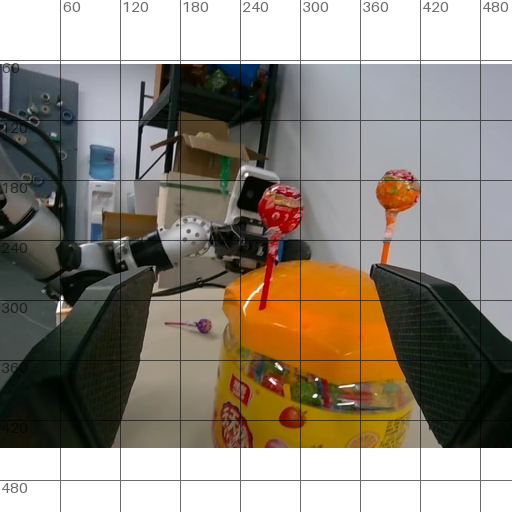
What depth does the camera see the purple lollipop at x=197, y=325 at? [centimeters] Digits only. 57.6
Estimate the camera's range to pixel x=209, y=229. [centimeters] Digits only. 40.9
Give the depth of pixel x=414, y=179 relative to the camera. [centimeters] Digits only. 19.8
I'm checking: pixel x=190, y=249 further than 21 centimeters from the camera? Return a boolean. True
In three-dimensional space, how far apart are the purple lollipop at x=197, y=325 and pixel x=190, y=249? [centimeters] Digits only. 21.6
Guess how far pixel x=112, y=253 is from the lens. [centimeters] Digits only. 40.2
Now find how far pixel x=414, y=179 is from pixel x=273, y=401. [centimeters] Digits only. 16.4
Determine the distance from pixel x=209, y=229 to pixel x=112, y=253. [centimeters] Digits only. 12.8
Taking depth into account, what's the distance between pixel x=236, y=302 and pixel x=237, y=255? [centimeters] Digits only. 10.8
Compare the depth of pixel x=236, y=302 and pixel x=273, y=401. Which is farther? pixel x=236, y=302
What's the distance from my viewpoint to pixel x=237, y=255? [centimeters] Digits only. 31.7
